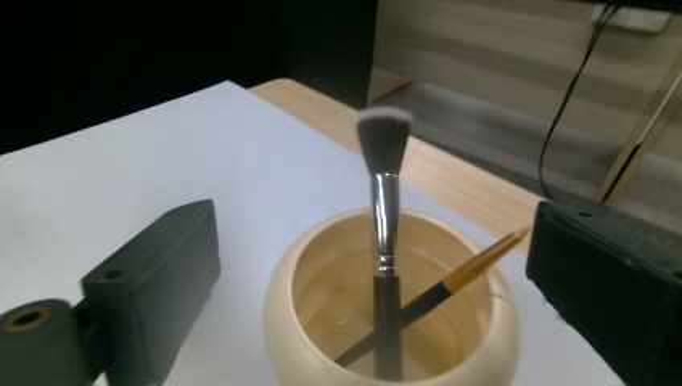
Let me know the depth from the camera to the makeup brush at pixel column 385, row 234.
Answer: ~153mm
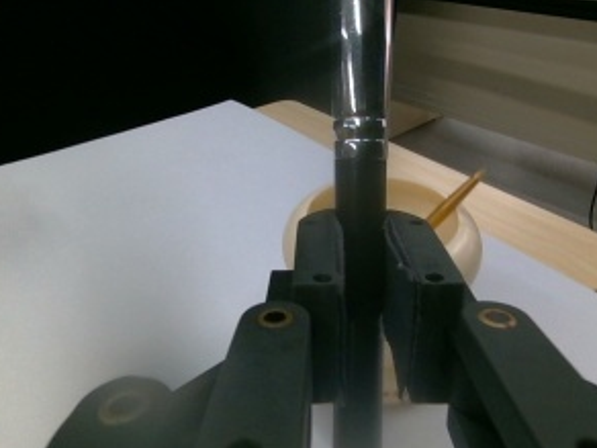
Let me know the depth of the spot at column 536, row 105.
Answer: ~1358mm
